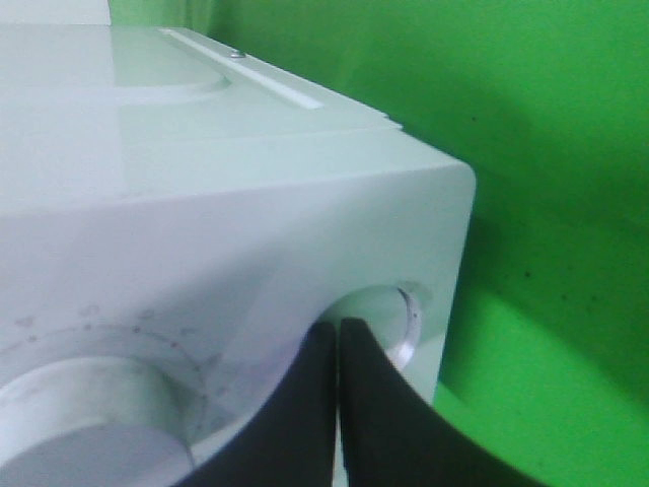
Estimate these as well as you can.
Estimate depth: pixel x=282, y=250. Answer in centimeters. Answer: approximately 10.0 cm
Estimate how far pixel x=567, y=96 lies from pixel x=234, y=462 in the physical scene. Answer in centimeters. Answer: approximately 10.1 cm
Calculate the distance from pixel x=568, y=147 to pixel x=409, y=216. Answer in centimeters. Answer: approximately 3.9 cm
Tell me which of pixel x=341, y=107 and pixel x=409, y=440 sits nearer to the lens. Answer: pixel x=409, y=440
the depth at pixel x=409, y=216 in centimeters? Answer: approximately 11.4 cm
Estimate how far from the lens pixel x=568, y=147 is. Answer in centimeters. Answer: approximately 11.5 cm
Camera-to-pixel x=567, y=96 range in centimeters? Answer: approximately 11.4 cm
Depth of pixel x=234, y=462 from the viewer in centimeters? Answer: approximately 6.2 cm
